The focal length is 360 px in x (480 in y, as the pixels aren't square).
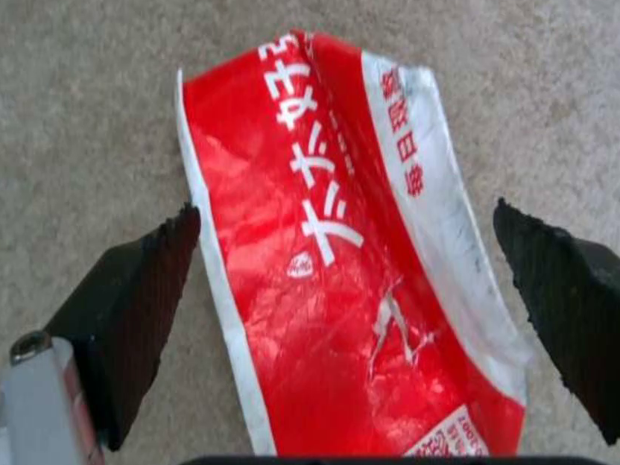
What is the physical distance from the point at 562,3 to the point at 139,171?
0.25 m

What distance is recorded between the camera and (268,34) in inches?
6.95

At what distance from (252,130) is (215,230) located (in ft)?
0.11

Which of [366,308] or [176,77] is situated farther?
[176,77]

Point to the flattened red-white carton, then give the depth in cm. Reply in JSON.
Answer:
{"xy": [335, 250], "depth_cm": 13.3}

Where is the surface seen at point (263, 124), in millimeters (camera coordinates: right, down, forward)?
(-18, -32, 141)

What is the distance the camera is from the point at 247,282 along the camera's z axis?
5.08 inches

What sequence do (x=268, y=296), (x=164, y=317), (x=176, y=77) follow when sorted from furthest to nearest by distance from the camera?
(x=176, y=77) > (x=268, y=296) > (x=164, y=317)

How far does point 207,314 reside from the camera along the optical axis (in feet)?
0.46

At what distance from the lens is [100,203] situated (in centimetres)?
14.4

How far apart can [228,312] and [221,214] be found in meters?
0.03

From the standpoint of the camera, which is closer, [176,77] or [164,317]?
[164,317]

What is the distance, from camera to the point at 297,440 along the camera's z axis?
121 millimetres

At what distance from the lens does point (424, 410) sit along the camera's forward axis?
120mm

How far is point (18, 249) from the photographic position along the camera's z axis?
0.14 meters

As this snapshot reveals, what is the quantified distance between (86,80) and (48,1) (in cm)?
3.5

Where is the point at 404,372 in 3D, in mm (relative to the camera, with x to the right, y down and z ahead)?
(32, 36, 124)

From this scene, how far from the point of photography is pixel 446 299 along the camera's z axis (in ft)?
0.35
